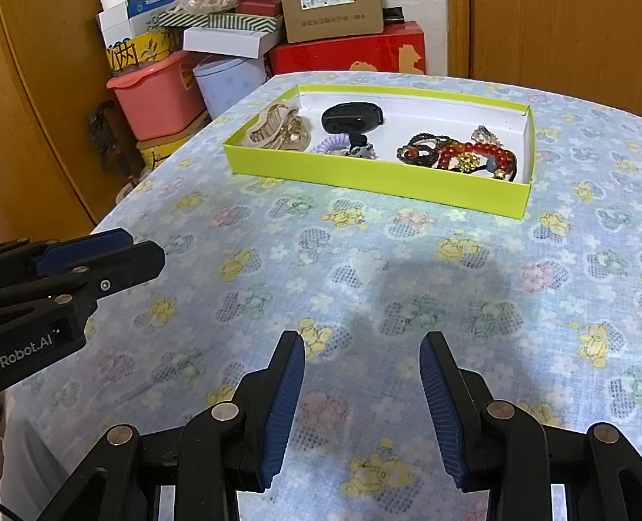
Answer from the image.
From the lens, the point at column 608, row 380 is about 147 millimetres away.
From the lens, the point at column 383, row 473 is about 150 millimetres away.
From the lens, the point at column 150, row 350 is about 223 millimetres away.
